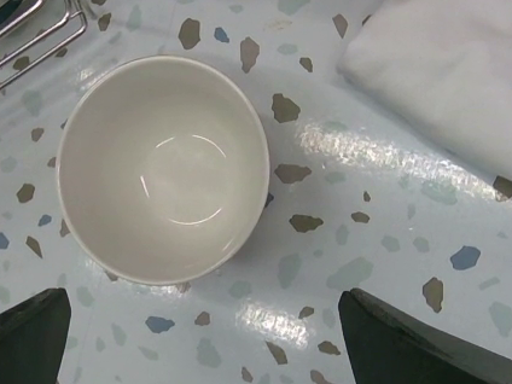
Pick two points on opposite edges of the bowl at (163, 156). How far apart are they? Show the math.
Physical size ≈ 11.5 cm
Opposite edges: (163, 56), (163, 284)
Apparent size = 284 − 56 = 228 px
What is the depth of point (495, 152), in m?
0.235
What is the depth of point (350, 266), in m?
0.279
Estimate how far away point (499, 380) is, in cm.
7.5
